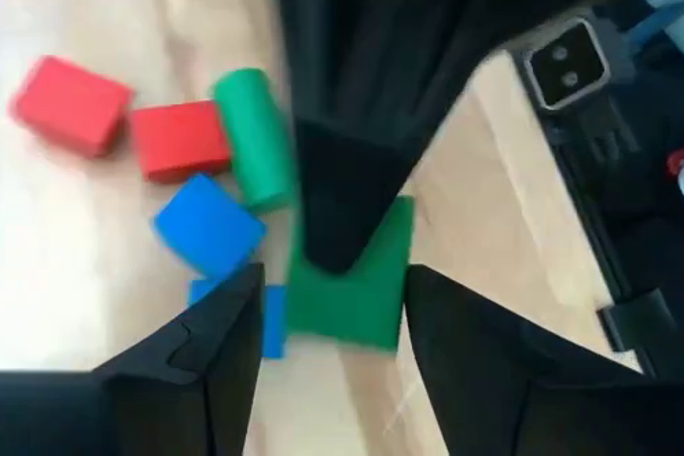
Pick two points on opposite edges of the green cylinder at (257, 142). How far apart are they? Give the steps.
True span: about 6.3 cm
Opposite edges: (239, 71), (275, 208)
Apparent span = sqrt((275 - 239)^2 + (208 - 71)^2) = 142 px
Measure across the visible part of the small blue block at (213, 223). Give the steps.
True span: about 3.1 cm
Opposite edges: (184, 258), (233, 200)
Apparent span = sqrt((233 - 184)^2 + (258 - 200)^2) = 76 px
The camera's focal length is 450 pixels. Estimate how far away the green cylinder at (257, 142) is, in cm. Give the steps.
Depth = focal length * true span / apparent span = 450 * 6.3 / 142 = 20.0 cm
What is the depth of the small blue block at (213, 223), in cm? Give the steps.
Depth = focal length * true span / apparent span = 450 * 3.1 / 76 = 18.4 cm
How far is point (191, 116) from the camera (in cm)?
19.3
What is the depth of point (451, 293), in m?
0.09
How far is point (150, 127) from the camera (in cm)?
18.6
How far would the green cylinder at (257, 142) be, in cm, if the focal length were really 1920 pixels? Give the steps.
Depth = focal length * true span / apparent span = 1920 * 6.3 / 142 = 85.2 cm
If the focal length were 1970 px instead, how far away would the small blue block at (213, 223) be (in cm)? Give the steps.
Depth = focal length * true span / apparent span = 1970 * 3.1 / 76 = 80.4 cm
